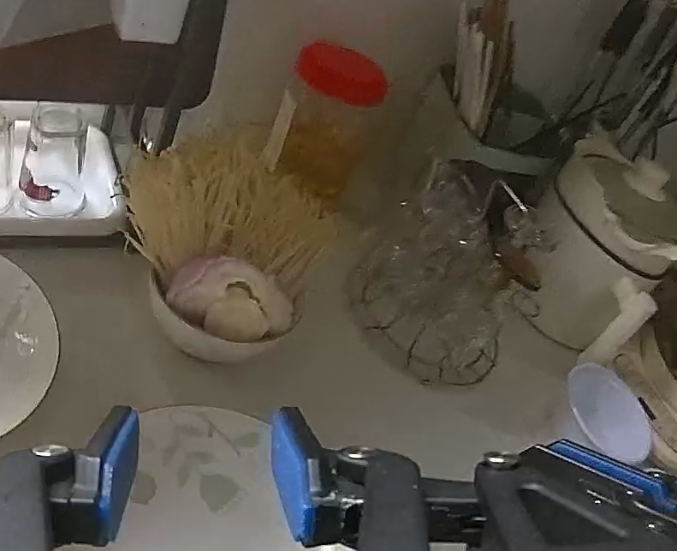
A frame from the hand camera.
1. Camera distance of point 187,394 in mm? Tell me briefly.
Looks like 454 mm.
2. Camera distance of point 556,165 in mm? Tell me briefly.
Looks like 729 mm.
3. Camera distance of point 460,432 in mm? Tell me briefly.
Looks like 550 mm.
4. Camera distance of point 454,186 in mm? Tell me briefly.
Looks like 580 mm.
5. Camera distance of point 92,479 in mm? Tell me briefly.
Looks like 96 mm.
6. Camera distance of point 303,269 in mm? Tell me briefly.
Looks like 484 mm.
